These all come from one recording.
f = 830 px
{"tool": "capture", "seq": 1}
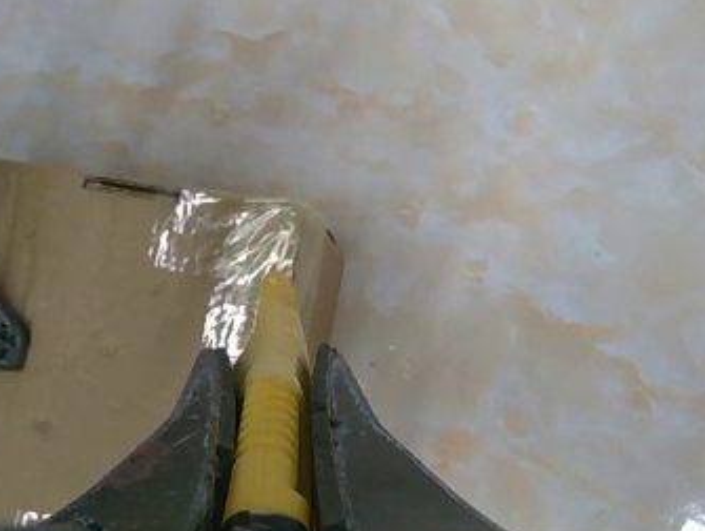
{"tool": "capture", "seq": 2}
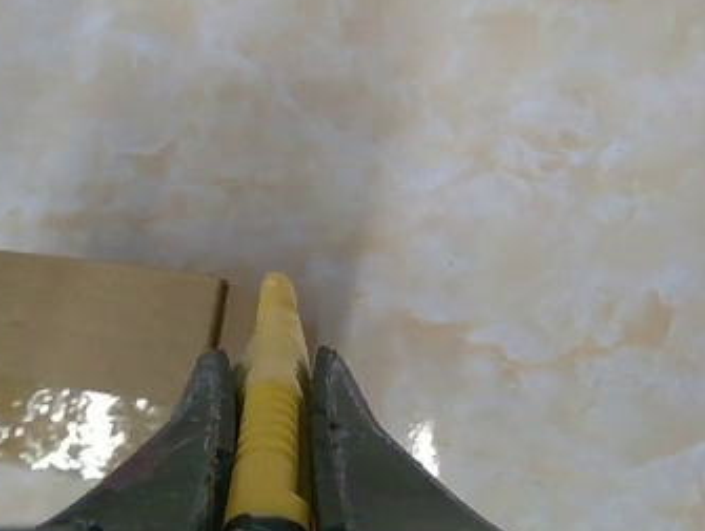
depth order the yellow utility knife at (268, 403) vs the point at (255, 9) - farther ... the point at (255, 9)
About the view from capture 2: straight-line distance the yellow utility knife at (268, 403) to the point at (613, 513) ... 21.3 cm
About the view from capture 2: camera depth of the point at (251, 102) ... 35.5 cm
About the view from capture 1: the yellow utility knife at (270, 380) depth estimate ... 12.8 cm
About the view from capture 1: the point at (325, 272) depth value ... 24.1 cm
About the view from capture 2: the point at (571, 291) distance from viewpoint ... 31.1 cm
